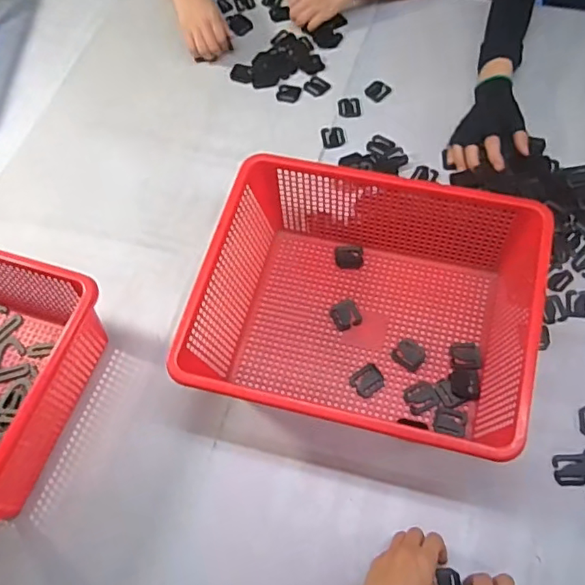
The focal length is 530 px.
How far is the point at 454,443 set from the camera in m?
0.496

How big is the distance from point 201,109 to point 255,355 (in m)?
0.436

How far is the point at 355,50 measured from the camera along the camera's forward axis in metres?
0.922

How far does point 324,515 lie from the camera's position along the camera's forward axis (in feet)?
1.922

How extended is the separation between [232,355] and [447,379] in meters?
0.277

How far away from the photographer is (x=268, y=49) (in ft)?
3.091

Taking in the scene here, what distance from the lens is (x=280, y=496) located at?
1.996 ft

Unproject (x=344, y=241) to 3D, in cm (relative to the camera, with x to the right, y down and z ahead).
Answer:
(7.5, -7.1, 75.5)

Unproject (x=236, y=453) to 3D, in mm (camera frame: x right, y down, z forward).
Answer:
(-68, 198, 641)

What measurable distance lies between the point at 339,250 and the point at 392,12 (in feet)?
1.570

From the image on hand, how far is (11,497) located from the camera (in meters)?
0.622

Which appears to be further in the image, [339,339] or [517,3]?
[517,3]

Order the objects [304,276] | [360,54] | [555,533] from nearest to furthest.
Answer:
[555,533]
[304,276]
[360,54]

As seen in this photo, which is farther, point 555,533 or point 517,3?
point 517,3

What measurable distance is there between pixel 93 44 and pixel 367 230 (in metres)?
0.622

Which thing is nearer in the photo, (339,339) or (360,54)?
(339,339)

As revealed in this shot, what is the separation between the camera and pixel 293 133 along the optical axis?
2.817ft

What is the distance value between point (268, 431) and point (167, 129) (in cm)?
52.4

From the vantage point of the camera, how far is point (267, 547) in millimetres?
584

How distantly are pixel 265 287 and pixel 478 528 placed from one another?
40.6 centimetres

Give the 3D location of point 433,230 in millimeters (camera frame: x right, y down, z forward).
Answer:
(189, -82, 706)

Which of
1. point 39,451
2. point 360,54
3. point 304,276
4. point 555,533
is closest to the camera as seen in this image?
point 555,533

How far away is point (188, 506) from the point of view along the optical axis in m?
0.620
